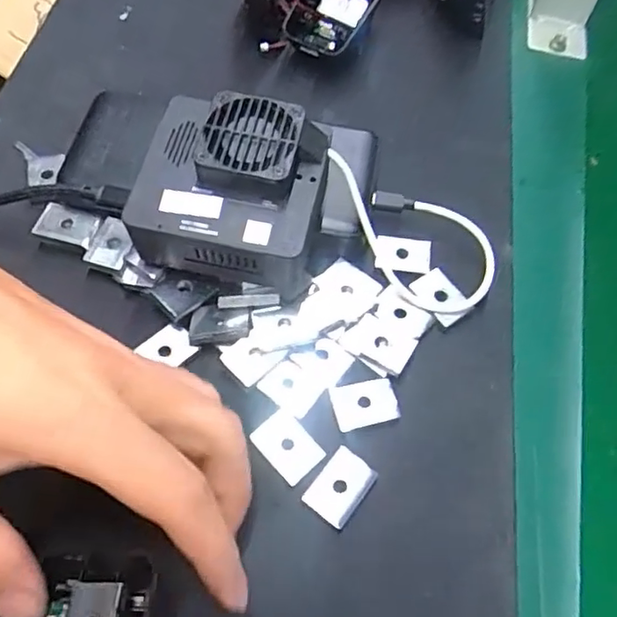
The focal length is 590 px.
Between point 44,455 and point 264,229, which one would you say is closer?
point 44,455

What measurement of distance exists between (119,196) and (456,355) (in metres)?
0.17

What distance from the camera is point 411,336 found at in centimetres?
27.9

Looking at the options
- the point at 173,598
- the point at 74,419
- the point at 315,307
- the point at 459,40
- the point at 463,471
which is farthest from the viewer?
the point at 459,40

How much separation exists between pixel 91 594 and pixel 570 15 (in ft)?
1.44

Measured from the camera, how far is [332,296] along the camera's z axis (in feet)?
0.92

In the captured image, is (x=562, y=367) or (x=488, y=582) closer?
(x=488, y=582)

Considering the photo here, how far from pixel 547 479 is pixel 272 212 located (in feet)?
0.53

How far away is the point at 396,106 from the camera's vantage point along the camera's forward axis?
0.38 m

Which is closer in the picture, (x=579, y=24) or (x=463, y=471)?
(x=463, y=471)

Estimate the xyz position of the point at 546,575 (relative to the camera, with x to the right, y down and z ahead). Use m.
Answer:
(0.094, 0.106, 0.234)

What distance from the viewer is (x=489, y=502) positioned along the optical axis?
24.3 cm

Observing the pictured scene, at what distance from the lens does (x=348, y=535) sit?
9.28 inches

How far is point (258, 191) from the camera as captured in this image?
24.4cm

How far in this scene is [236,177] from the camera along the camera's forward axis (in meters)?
0.24

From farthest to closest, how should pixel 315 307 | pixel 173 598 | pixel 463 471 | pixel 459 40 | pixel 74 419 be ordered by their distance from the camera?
pixel 459 40 → pixel 315 307 → pixel 463 471 → pixel 173 598 → pixel 74 419

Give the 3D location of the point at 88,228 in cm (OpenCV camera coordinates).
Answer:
(-10.9, -4.0, 29.2)

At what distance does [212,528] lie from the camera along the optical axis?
0.18 metres

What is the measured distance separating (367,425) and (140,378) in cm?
10.5

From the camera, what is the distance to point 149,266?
273 millimetres

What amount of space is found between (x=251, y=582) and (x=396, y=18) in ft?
1.17

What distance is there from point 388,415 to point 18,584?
0.495 feet

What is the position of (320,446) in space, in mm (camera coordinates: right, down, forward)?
(5, 58, 250)
